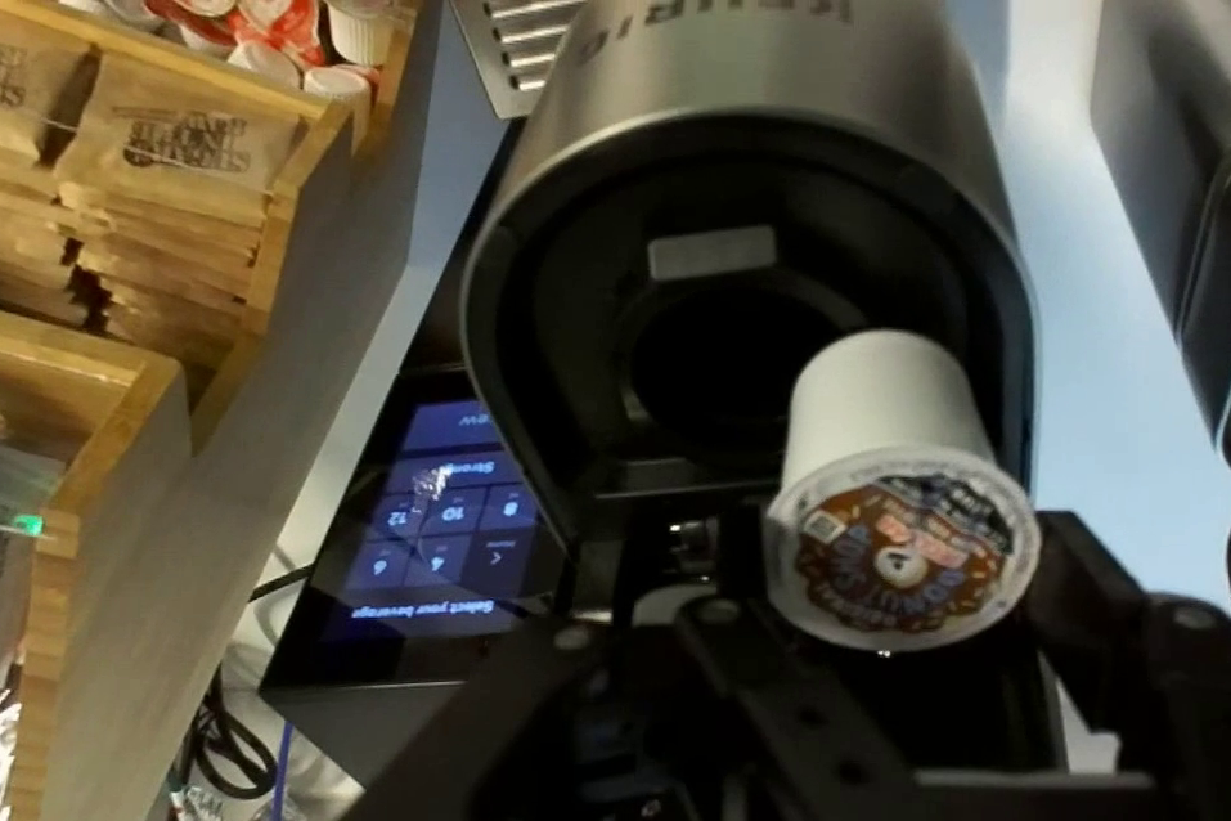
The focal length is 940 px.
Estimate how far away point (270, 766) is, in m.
0.849
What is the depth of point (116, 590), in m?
0.237
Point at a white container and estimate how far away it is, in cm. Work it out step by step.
Location: (902, 544)
Opposite edges: (877, 650), (943, 348)
Size in the image = sqrt((943 - 877)**2 + (650 - 348)**2) = 309 px
Physical size ~ 5.7 cm
Distance = focal length * physical size / size in the image = 940 * 5.7 / 309 = 17.3 cm
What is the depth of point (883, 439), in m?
0.151
